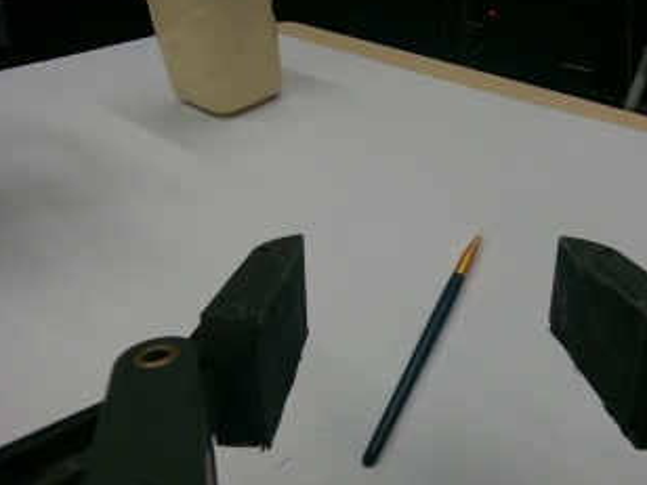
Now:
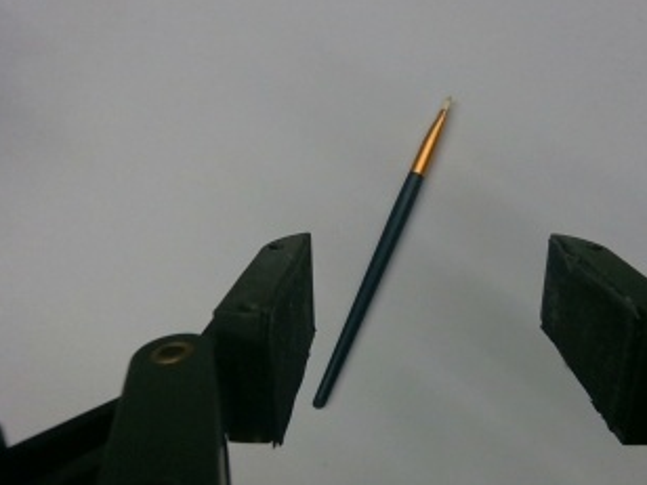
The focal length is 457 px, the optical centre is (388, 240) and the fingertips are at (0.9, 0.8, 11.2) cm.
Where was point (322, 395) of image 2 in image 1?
[371, 456]
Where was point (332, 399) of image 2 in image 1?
[381, 460]
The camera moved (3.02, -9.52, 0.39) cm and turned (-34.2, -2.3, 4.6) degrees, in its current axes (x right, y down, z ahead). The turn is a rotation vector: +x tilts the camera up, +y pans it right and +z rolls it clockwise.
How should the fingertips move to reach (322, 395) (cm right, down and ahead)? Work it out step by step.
In image 1: (371, 456)
Lens distortion: small
Corrected for the turn = (371, 456) rotated by (34.2, 2.3, -4.6) degrees = (396, 169)
Parallax in y = 169 - 395 = -226 px
Pixels from centre = 169 - 240 = -71 px
Depth = (focal length * move down - pixels from centre * move ahead) / parallax = (457 * (-9.52) - (-71) * 0.39) / (-226) = (-4350.64 - (-27.69)) / (-226) = -4322.95 / (-226) = 19.1 cm
Right of the camera = (x - centre x) * depth / focal length = (322 - 388) * 19.1 / 457 = -2.8 cm
Down from the camera = (y - centre y) * depth / focal length = (395 - 240) * 19.1 / 457 = 6.5 cm
From the fingertips = (right, down, depth) - fingertips = (-2.8, 6.5, 19.1) - (0.9, 0.8, 11.2) = (-3.7, 5.7, 7.9) cm
Between the fingers? no
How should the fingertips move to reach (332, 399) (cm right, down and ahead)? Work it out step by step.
In image 1: (381, 460)
Lens distortion: small
Corrected for the turn = (381, 460) rotated by (34.2, 2.3, -4.6) degrees = (405, 171)
Parallax in y = 171 - 399 = -228 px
Pixels from centre = 171 - 240 = -69 px
Depth = (focal length * move down - pixels from centre * move ahead) / parallax = (457 * (-9.52) - (-69) * 0.39) / (-228) = (-4350.64 - (-26.91)) / (-228) = -4323.73 / (-228) = 19.0 cm
Right of the camera = (x - centre x) * depth / focal length = (332 - 388) * 19.0 / 457 = -2.3 cm
Down from the camera = (y - centre y) * depth / focal length = (399 - 240) * 19.0 / 457 = 6.6 cm
From the fingertips = (right, down, depth) - fingertips = (-2.3, 6.6, 19.0) - (0.9, 0.8, 11.2) = (-3.2, 5.8, 7.8) cm
Between the fingers? no
